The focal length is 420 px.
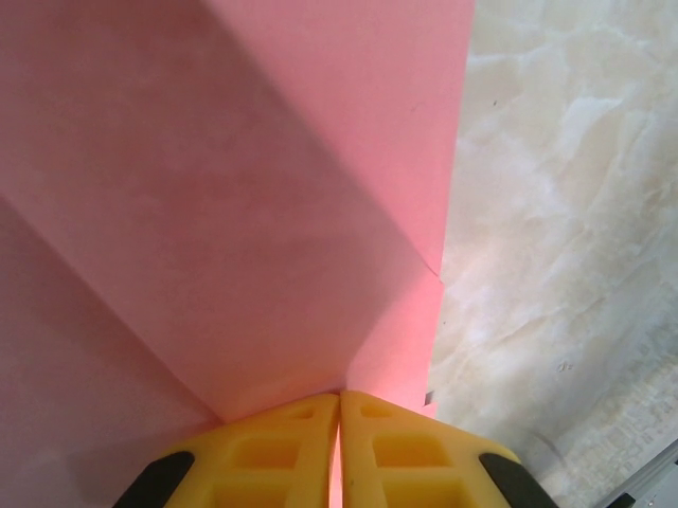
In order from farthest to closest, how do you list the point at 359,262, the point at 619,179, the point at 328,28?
the point at 619,179 → the point at 359,262 → the point at 328,28

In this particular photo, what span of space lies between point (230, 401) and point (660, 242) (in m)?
0.167

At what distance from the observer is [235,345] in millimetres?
70

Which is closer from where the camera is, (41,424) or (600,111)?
(41,424)

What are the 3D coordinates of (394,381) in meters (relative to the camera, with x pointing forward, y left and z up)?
(0.101, -0.015, -0.030)

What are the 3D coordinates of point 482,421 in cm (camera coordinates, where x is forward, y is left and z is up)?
(14.3, -5.2, -5.7)

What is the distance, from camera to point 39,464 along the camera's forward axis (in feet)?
0.204

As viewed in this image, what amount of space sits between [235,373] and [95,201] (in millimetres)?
38

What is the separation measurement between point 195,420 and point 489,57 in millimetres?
82

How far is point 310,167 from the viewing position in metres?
0.063

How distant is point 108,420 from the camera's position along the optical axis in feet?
0.212

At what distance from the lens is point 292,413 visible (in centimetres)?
7.9

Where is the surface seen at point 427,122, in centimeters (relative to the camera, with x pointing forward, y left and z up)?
(7.1, -1.6, 2.3)

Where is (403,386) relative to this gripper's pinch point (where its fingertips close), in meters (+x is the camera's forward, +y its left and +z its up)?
(0.010, -0.017, 0.002)

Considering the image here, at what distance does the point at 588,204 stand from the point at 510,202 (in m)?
0.036

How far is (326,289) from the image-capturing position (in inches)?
2.98

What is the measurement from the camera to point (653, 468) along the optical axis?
0.457 m

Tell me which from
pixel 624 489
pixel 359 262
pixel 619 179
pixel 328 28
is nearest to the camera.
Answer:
pixel 328 28

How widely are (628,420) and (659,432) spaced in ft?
0.448

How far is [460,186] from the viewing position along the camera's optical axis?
8.3 cm

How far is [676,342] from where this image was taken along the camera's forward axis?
0.243 metres

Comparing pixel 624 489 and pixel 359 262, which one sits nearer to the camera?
pixel 359 262

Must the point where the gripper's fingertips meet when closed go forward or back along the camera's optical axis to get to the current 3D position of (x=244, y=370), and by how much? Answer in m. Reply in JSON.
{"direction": "back", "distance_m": 0.020}

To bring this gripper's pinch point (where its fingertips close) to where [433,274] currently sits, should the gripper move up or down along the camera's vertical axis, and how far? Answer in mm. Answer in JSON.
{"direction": "up", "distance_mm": 31}

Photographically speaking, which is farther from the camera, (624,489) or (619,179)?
(624,489)

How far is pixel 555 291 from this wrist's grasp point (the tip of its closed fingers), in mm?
79
